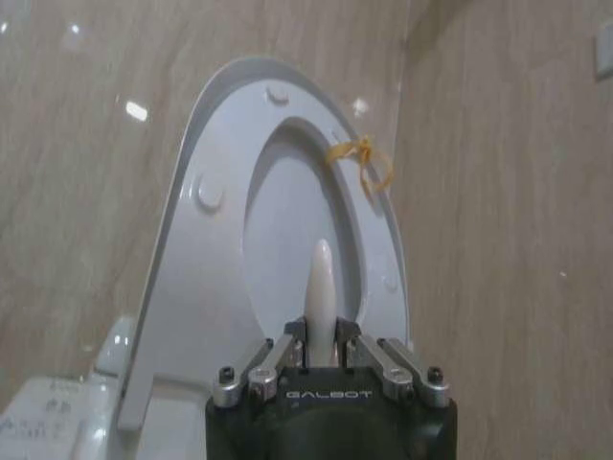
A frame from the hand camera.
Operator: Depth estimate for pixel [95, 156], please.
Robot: 24.4 in
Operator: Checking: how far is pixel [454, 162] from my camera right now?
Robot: 34.0 in
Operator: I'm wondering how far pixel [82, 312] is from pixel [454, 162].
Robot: 36.1 in
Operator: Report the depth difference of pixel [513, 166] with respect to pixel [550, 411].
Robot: 6.8 in
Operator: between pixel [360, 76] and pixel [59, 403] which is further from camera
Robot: pixel [360, 76]
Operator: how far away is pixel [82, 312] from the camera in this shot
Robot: 22.9 in
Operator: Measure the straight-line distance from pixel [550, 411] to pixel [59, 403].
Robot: 29.0 in
